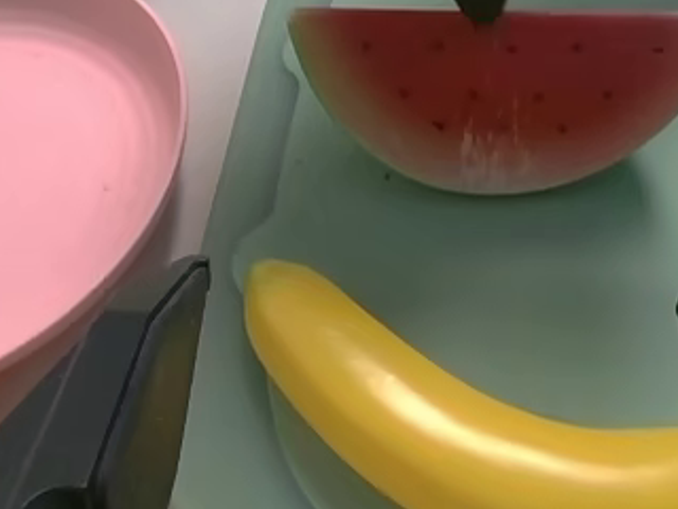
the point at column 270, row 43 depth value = 345 millimeters
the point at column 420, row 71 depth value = 255 millimeters
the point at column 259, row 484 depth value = 244 millimeters
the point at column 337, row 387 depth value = 224 millimeters
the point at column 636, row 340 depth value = 255 millimeters
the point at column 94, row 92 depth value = 330 millimeters
